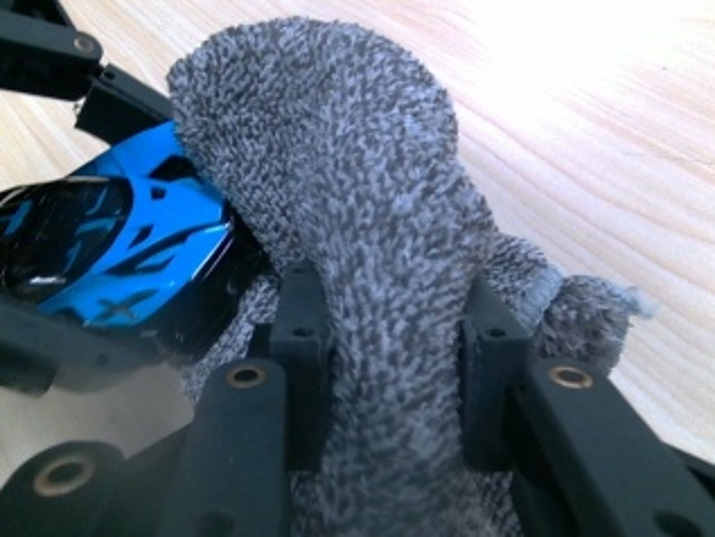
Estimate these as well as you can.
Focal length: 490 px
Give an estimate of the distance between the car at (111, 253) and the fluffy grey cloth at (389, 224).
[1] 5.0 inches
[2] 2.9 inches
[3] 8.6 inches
2

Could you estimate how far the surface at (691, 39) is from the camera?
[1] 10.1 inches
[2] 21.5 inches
1

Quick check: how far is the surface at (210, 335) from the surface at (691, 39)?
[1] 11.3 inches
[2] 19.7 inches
1

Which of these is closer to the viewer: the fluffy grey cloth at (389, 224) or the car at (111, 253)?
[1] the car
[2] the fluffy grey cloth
2

